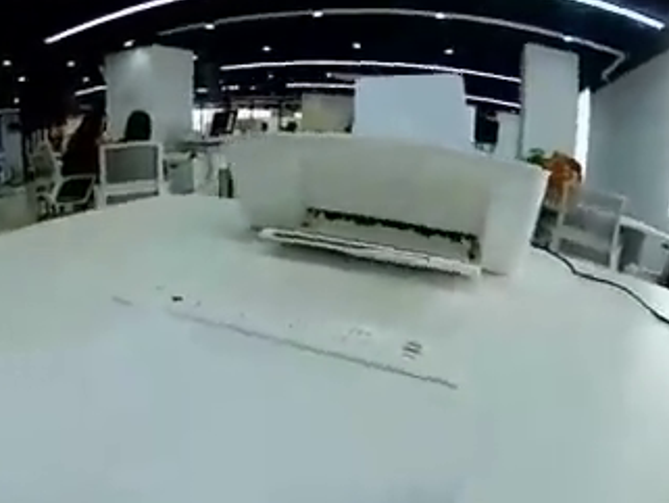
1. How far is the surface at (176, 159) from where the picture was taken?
332.5cm or so.
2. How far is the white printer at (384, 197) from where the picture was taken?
58.4cm or so.
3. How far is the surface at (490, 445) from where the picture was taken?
20.6cm or so.
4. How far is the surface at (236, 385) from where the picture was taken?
23.8cm or so.
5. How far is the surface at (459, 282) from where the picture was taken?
48.9cm or so.
